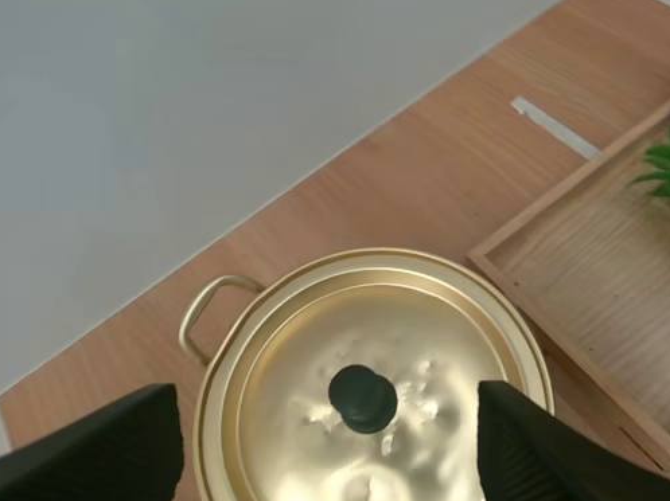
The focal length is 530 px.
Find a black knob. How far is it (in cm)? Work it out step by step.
Pixel: (363, 396)
Edges: (343, 418), (383, 378)
Size in pixels = √((383 − 343)² + (418 − 378)²) = 57 px
Physical size ≈ 2.4 cm
Distance from the camera = focal length × physical size ÷ size in pixels = 530 × 2.4 ÷ 57 = 22.3 cm
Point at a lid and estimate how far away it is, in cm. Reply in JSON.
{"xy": [339, 477], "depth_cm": 23.2}
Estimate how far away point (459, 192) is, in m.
0.380
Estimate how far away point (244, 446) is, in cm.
25.2
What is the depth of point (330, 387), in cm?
22.6
